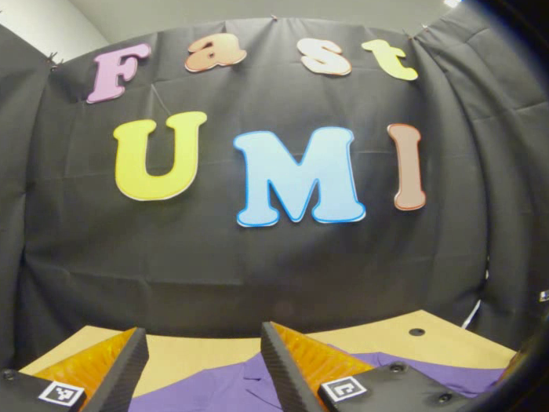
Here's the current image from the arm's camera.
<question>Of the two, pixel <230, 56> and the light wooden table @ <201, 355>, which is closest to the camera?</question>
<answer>The light wooden table @ <201, 355></answer>
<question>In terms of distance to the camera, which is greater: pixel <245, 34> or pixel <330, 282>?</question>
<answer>Pixel <245, 34></answer>
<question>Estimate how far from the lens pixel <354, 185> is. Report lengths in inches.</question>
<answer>31 in</answer>
